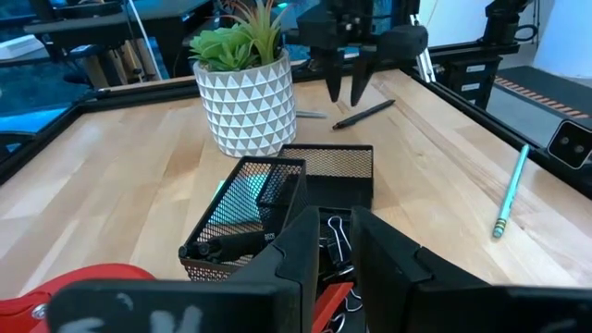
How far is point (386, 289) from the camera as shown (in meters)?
0.069

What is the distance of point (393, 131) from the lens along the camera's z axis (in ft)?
1.485

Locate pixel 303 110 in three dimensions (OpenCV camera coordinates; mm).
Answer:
(9, -107, 542)

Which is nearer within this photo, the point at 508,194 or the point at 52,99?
the point at 508,194

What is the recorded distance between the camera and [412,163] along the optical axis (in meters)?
0.380

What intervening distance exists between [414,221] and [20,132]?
0.620m

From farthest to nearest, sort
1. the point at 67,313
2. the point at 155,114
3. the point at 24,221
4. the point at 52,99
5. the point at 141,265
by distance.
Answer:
the point at 52,99, the point at 155,114, the point at 24,221, the point at 141,265, the point at 67,313

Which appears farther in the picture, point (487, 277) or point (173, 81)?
point (173, 81)

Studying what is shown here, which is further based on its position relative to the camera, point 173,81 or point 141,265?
point 173,81

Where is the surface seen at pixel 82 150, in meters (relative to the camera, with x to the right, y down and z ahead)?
(-0.360, -0.032, 0.494)

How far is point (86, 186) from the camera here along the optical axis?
1.325 ft

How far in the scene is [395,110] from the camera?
1.684ft

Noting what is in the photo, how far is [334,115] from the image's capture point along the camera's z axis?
517 mm

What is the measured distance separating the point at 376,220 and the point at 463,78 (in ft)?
2.393

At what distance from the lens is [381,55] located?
1.161 feet

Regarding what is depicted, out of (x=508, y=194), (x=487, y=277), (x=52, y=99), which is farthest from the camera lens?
(x=52, y=99)

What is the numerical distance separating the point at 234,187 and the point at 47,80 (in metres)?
3.197

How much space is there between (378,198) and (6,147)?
602 millimetres

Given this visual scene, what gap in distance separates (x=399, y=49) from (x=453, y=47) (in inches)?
17.66

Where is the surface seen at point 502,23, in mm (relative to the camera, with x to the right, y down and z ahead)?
(431, -309, 626)

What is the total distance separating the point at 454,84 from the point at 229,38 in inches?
21.83

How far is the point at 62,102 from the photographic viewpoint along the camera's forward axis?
8.556 feet

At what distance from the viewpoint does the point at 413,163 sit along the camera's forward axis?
380mm
